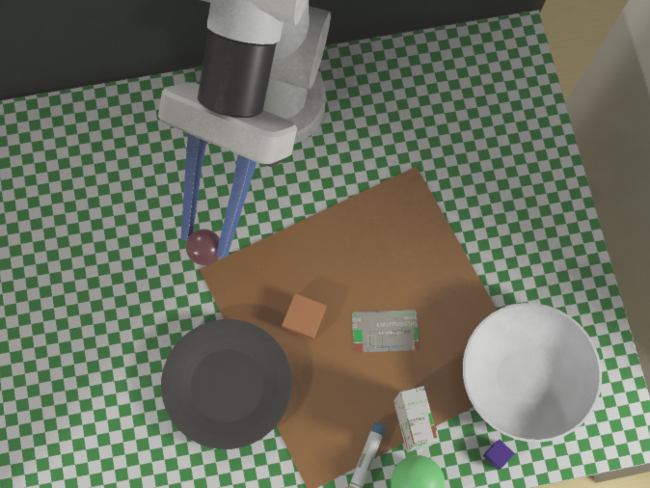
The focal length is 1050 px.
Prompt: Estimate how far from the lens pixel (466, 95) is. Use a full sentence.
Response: Relative to the camera, pixel (466, 95) sits at a depth of 1.49 meters.

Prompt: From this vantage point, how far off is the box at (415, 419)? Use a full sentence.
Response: In this image, the depth of the box at (415, 419) is roughly 1.27 meters.

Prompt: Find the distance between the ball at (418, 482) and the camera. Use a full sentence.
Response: In this image, the depth of the ball at (418, 482) is roughly 1.27 meters.

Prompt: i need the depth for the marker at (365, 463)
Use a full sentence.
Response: The marker at (365, 463) is at a depth of 1.32 meters.

